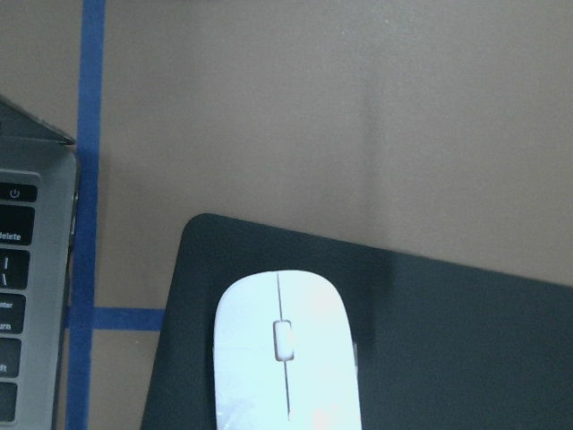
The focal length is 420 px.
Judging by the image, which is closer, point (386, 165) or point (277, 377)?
point (277, 377)

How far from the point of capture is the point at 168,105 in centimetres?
18.4

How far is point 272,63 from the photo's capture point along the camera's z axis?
0.185m

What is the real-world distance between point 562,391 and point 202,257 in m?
0.178

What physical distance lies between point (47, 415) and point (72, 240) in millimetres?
73

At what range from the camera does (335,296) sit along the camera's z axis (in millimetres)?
172

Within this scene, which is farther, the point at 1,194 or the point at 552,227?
the point at 552,227

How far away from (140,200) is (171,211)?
0.58 inches

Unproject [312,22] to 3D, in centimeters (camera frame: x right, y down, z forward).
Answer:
(1.2, -8.7, 18.6)

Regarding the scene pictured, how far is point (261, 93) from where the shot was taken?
185 mm

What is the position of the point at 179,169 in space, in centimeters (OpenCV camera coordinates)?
(-4.7, -2.1, 18.3)

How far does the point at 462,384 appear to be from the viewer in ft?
0.622

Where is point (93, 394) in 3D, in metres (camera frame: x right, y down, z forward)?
(-0.086, 0.080, 0.186)

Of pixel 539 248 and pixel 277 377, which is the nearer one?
pixel 277 377

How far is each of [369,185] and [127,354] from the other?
5.22 inches

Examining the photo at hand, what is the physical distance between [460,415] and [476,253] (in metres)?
0.074

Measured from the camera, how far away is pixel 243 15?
0.598 feet

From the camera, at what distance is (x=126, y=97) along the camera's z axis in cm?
18.4

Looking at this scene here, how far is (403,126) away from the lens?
18.8 cm

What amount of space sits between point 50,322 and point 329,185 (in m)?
0.132

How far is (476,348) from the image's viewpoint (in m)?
0.190
